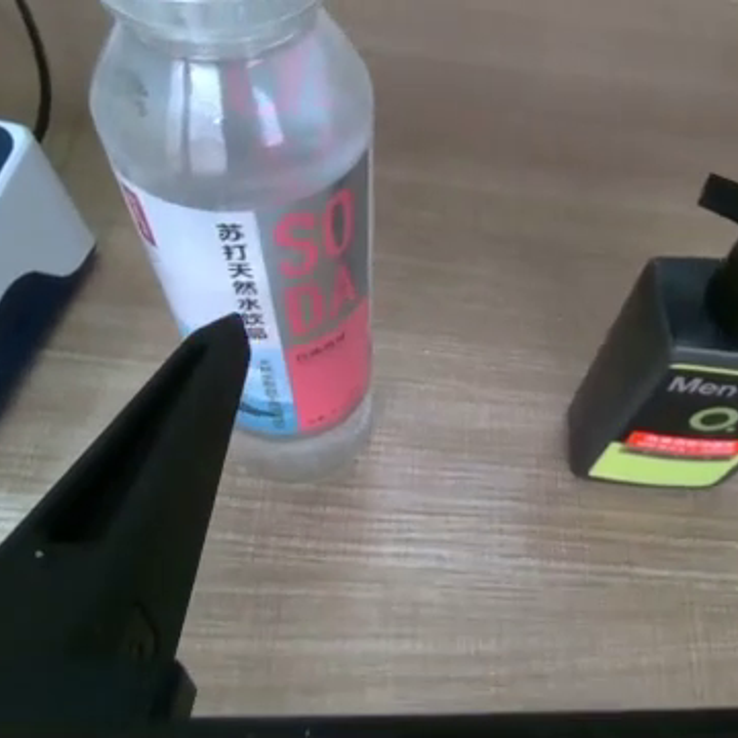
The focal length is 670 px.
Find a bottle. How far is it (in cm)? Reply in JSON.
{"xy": [232, 80], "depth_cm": 12.3}
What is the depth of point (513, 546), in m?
0.248
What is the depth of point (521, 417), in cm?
27.9
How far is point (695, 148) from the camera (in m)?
0.381
